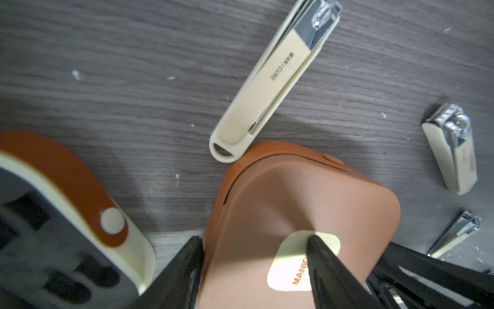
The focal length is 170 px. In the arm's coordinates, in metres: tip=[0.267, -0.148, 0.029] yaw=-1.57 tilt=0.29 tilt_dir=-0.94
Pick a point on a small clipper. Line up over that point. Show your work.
Small clipper: pixel (312, 18)
Where the gripper would land: (250, 246)
Error right in the picture ≈ 0.026 m
Error up in the picture ≈ 0.104 m
Picture right, in the arm's axes = (cos(yaw), sin(yaw)) = (cos(-1.57), sin(-1.57)) = (0.001, -1.000)
Picture up, in the arm's axes = (-sin(yaw), cos(yaw)) = (1.000, 0.001)
Move = error right × picture right + error up × picture up = 0.026 × (0.001, -1.000) + 0.104 × (1.000, 0.001) = (0.104, -0.026) m
New position = tip + move = (0.267, -0.148) + (0.104, -0.026) = (0.371, -0.174) m
Distance to move = √(0.104² + (-0.026)²) = 0.107 m
Lined up before moving (within 0.02 m)? 0.107 ≥ 0.02, so no
